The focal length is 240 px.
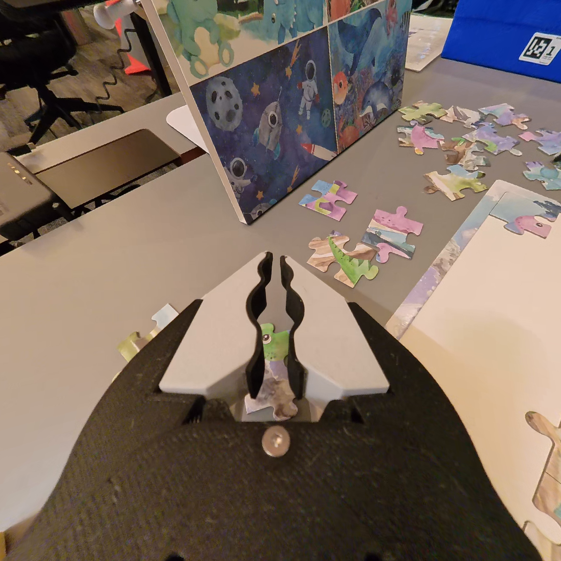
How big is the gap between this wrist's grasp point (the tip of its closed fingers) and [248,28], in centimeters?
16.2

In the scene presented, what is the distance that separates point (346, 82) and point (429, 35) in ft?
1.390

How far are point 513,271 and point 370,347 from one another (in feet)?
0.673

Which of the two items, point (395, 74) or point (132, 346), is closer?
point (132, 346)

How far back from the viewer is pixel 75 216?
0.872ft

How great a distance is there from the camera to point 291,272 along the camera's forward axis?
118mm

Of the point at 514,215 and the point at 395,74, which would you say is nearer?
the point at 514,215

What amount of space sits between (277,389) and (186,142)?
326mm

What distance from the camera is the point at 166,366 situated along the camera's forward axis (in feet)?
0.230

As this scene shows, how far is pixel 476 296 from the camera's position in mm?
186

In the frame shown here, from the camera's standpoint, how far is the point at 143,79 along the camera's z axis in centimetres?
207.9

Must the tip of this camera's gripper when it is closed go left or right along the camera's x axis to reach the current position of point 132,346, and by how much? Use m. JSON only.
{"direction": "left", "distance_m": 0.110}

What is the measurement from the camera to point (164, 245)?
224 millimetres

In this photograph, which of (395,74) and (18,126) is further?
(18,126)

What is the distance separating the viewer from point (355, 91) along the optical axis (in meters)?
0.261

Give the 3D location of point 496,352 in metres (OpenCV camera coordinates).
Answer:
(0.150, 0.050, 0.164)

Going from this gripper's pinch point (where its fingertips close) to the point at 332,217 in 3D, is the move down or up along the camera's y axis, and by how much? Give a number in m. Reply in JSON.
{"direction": "up", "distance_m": 0.048}

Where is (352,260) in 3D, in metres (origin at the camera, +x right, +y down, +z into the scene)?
(0.064, -0.018, 0.207)

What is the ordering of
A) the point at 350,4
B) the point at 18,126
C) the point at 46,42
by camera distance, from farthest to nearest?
the point at 18,126 → the point at 46,42 → the point at 350,4

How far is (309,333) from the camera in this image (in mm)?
82

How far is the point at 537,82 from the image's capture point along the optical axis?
1.181 feet

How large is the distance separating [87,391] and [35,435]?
34mm

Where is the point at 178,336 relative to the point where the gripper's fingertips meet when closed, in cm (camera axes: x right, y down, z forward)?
(-3.5, 3.3, -7.2)

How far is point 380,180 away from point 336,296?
0.715ft

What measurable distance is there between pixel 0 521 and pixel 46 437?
38mm

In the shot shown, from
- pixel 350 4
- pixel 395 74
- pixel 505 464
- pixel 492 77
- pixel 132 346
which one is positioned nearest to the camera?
pixel 505 464

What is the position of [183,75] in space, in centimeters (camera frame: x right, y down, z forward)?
(-6.1, -12.9, 14.8)
